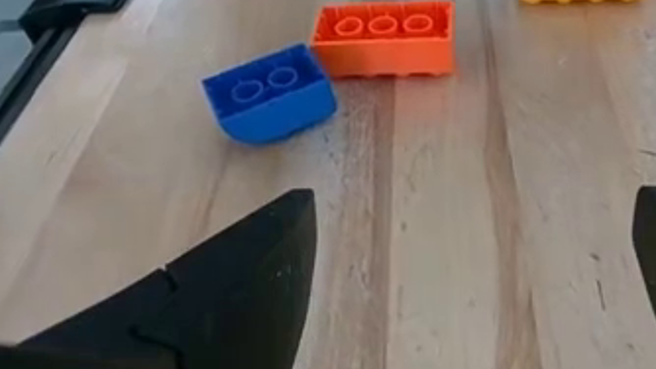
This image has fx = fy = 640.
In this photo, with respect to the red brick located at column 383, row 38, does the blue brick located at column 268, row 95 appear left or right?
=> Left.
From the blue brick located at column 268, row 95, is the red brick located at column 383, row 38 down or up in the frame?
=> Up.
